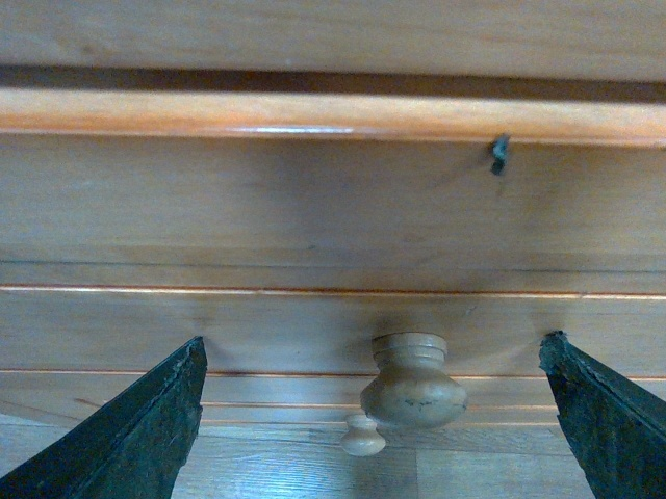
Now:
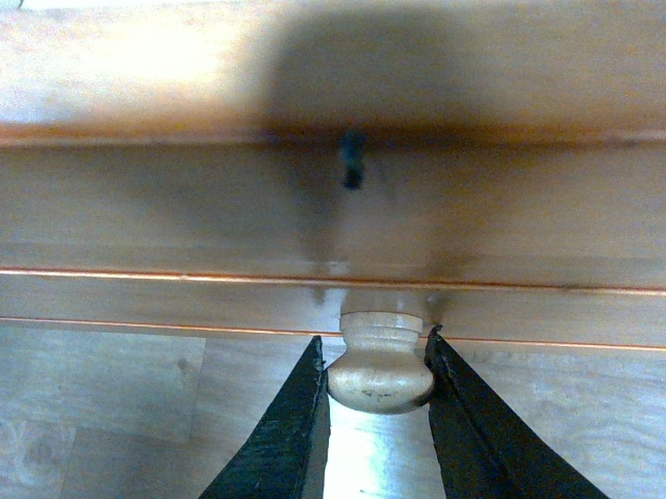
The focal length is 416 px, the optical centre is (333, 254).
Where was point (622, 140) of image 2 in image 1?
out of view
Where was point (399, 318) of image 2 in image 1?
moved
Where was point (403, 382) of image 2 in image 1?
moved
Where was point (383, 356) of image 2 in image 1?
moved
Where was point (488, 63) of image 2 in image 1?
out of view
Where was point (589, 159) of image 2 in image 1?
out of view
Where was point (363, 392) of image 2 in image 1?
moved
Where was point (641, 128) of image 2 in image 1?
out of view
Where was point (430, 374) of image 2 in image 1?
on the gripper
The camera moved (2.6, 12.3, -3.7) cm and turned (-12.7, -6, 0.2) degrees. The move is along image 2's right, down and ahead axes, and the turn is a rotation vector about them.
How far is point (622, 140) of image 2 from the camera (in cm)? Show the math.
In image 1: out of view, so can't triangulate
Estimated depth ≈ 4.1 cm
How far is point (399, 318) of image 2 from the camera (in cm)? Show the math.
In image 1: it moved, so can't triangulate
Estimated depth ≈ 9.2 cm
